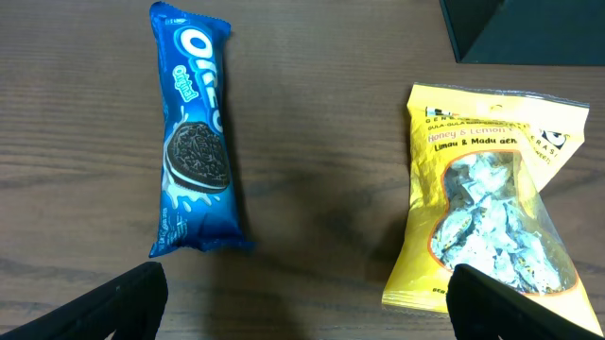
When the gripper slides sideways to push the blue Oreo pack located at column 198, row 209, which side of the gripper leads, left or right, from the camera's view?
left
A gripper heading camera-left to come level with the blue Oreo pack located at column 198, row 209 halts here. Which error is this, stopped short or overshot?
stopped short
